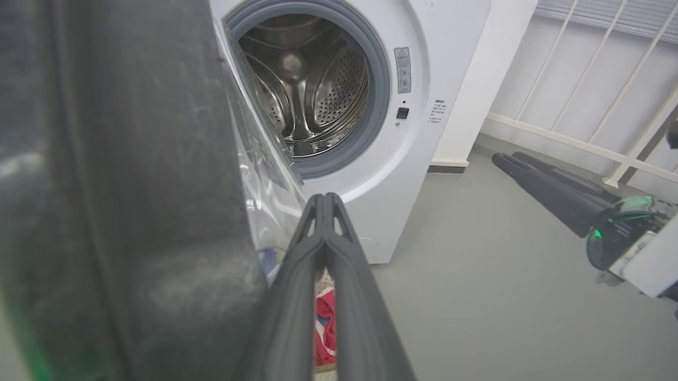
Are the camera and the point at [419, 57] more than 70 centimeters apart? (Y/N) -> N
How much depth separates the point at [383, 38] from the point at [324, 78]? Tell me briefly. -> Estimated 37.3 centimeters.
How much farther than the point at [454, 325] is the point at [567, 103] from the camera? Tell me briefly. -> 88.2 centimeters more distance.
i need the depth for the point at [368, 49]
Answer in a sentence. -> The depth is 44.9 centimeters.
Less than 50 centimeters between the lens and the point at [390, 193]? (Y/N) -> N
